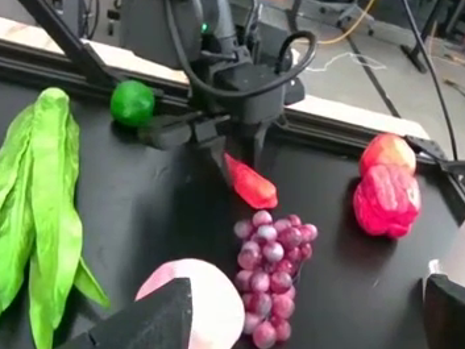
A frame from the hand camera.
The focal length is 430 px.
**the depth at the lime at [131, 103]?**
49.4cm.

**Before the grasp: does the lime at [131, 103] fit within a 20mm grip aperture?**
Nope.

